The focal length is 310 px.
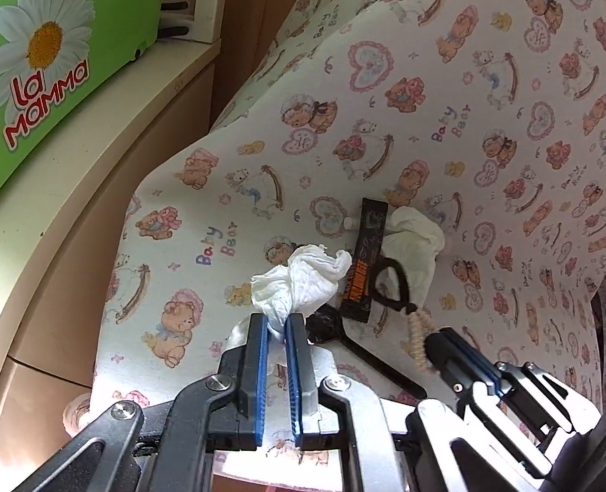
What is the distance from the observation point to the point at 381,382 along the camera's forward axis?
0.613ft

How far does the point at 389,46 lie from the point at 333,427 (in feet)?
0.64

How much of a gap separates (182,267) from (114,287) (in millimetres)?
48

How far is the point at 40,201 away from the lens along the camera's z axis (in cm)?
15.7

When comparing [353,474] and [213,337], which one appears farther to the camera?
[213,337]

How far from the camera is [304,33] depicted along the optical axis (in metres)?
0.24

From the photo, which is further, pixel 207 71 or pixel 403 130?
pixel 207 71

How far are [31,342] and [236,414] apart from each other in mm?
200

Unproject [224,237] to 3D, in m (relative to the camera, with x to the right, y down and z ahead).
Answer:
(-0.055, -0.006, 0.211)

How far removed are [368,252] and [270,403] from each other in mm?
126

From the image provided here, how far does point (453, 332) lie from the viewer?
17.2 cm

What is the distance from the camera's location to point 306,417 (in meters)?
0.07

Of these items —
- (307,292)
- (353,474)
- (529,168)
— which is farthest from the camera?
(529,168)

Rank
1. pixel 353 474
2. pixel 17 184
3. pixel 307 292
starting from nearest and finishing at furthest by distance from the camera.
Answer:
pixel 353 474 < pixel 307 292 < pixel 17 184

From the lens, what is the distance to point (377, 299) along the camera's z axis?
0.715 feet

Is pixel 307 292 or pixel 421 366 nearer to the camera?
pixel 307 292

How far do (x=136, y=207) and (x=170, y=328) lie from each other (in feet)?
0.34

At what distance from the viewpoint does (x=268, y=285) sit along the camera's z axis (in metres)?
0.13

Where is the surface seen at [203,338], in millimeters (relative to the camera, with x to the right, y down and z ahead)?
(-58, 55, 171)

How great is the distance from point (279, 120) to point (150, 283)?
0.436ft

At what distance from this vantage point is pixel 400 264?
215 mm

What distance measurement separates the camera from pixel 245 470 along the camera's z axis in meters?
0.14

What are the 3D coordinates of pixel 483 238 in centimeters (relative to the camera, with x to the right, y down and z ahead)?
(18.7, -0.7, 28.0)
